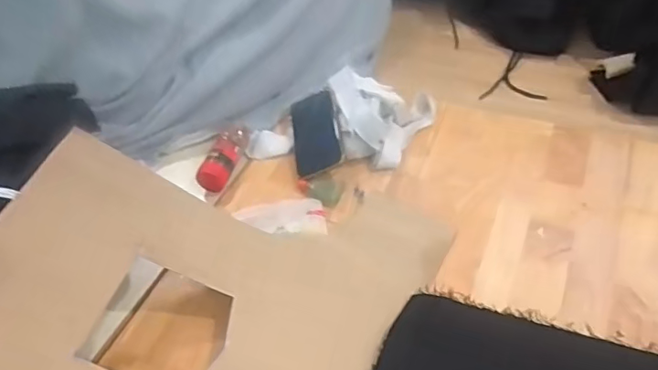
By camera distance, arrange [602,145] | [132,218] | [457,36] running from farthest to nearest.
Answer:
[457,36], [602,145], [132,218]

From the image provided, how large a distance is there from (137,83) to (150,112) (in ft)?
0.152

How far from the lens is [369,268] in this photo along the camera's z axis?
0.613 metres

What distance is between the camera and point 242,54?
0.830 m

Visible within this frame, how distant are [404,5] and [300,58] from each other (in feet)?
0.889

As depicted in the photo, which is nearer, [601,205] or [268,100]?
[601,205]

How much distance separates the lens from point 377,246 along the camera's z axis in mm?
634

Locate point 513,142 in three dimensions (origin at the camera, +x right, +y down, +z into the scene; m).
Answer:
(0.260, -0.058, 0.743)

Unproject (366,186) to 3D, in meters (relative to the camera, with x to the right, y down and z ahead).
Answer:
(0.051, 0.004, 0.706)

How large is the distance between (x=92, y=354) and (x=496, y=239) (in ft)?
1.574

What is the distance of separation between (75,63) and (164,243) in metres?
0.340

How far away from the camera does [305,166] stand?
0.725 metres

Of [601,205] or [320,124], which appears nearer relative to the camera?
[601,205]

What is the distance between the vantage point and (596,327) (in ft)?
1.763

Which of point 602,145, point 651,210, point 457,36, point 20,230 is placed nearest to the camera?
point 20,230

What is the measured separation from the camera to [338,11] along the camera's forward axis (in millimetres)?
894

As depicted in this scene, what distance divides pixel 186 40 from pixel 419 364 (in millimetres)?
576

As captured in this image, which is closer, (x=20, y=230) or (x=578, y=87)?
(x=20, y=230)

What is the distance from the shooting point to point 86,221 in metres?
0.541

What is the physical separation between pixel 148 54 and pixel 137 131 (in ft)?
0.378

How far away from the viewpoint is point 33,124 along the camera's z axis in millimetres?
631

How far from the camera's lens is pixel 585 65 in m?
0.891

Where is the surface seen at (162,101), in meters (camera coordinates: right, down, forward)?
(-0.243, -0.120, 0.783)
